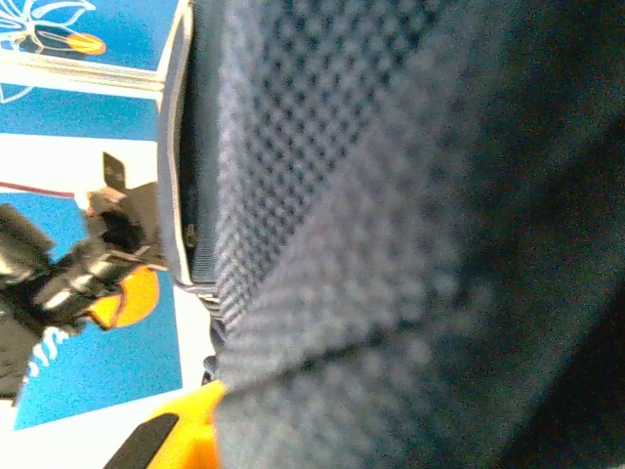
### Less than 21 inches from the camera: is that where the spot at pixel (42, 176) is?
No.

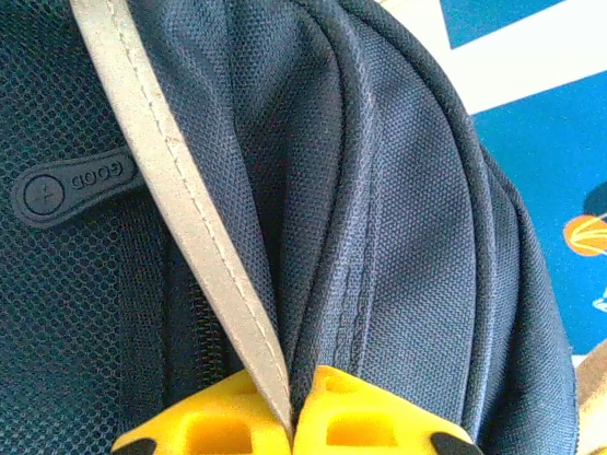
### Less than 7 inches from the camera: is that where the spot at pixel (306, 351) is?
Yes.

